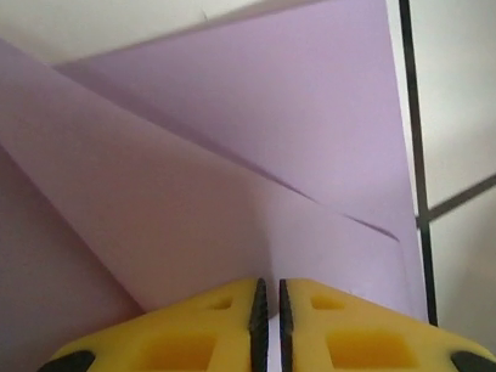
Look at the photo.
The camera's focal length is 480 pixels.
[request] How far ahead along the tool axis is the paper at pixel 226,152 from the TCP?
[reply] 0.8 cm
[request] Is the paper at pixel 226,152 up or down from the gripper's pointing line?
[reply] up
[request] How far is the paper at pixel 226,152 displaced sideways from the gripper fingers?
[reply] left 0.8 cm
